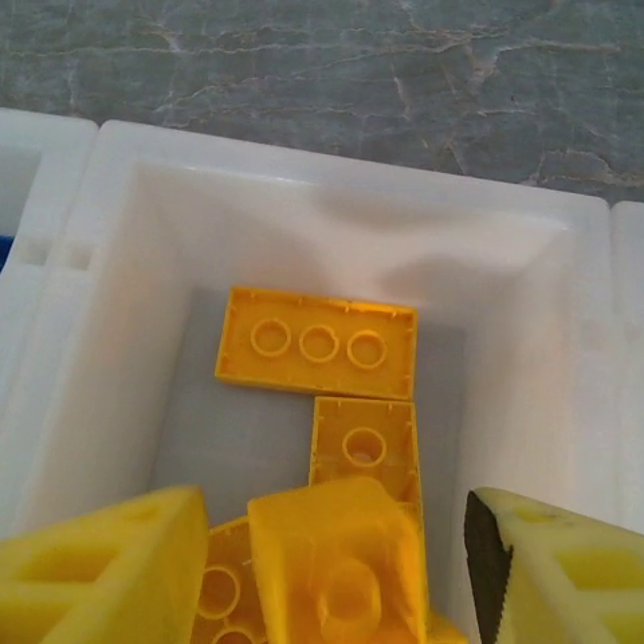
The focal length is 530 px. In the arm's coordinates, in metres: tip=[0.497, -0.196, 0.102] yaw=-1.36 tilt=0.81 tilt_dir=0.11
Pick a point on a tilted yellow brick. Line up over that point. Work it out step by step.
Tilted yellow brick: at (337, 570)
Where the gripper would land: (322, 517)
Offset right in the image: about 0.003 m
Offset up in the image: about -0.011 m
Image right, in the arm's axes = (cos(yaw), sin(yaw)) = (cos(-1.36), sin(-1.36)) = (0.209, -0.978)
Image up, in the arm's axes = (-sin(yaw), cos(yaw)) = (0.978, 0.209)
Move = offset right * image right + offset up * image up = 0.003 * (0.209, -0.978) + (-0.011) * (0.978, 0.209) = (-0.010, -0.005) m
New position = tip + move = (0.497, -0.196) + (-0.010, -0.005) = (0.487, -0.201) m
Length of the move = sqrt((-0.010)^2 + (-0.005)^2) = 0.011 m
Lined up already (within 0.02 m)? 0.011 < 0.02, so yes
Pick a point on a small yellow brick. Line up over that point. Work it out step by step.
Small yellow brick: at (366, 443)
Where the gripper would land: (322, 517)
Offset right in the image: about 0.017 m
Offset up in the image: about 0.021 m
Image right, in the arm's axes = (cos(yaw), sin(yaw)) = (cos(-1.36), sin(-1.36)) = (0.209, -0.978)
Image up, in the arm's axes = (-sin(yaw), cos(yaw)) = (0.978, 0.209)
Move = offset right * image right + offset up * image up = 0.017 * (0.209, -0.978) + 0.021 * (0.978, 0.209) = (0.024, -0.012) m
New position = tip + move = (0.497, -0.196) + (0.024, -0.012) = (0.521, -0.208) m
Length of the move = sqrt(0.024^2 + (-0.012)^2) = 0.027 m
Lined up already (within 0.02 m)? 0.027 >= 0.02, so no
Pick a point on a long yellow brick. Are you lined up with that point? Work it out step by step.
Long yellow brick: at (315, 342)
Where the gripper would land: (322, 517)
Offset right in the image: about 0.001 m
Offset up in the image: about 0.054 m
Image right, in the arm's axes = (cos(yaw), sin(yaw)) = (cos(-1.36), sin(-1.36)) = (0.209, -0.978)
Image up, in the arm's axes = (-sin(yaw), cos(yaw)) = (0.978, 0.209)
Move = offset right * image right + offset up * image up = 0.001 * (0.209, -0.978) + 0.054 * (0.978, 0.209) = (0.053, 0.010) m
New position = tip + move = (0.497, -0.196) + (0.053, 0.010) = (0.550, -0.186) m
Length of the move = sqrt(0.053^2 + 0.010^2) = 0.054 m
Lined up (within 0.02 m)? 0.054 >= 0.02, so no
